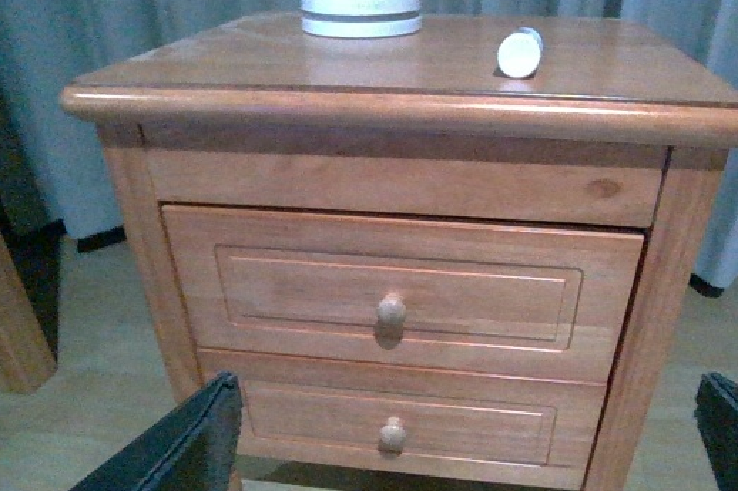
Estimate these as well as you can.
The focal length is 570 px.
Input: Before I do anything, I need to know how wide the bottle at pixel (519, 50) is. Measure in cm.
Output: 3.1 cm
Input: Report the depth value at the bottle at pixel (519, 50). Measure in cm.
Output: 39.4 cm
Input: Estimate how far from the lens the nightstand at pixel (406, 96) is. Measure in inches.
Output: 14.7 in
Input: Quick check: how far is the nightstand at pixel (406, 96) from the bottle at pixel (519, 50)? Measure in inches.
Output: 3.5 in
